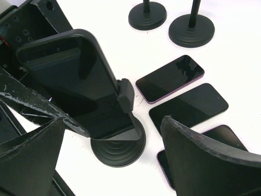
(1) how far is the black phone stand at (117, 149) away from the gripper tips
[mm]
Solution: 211
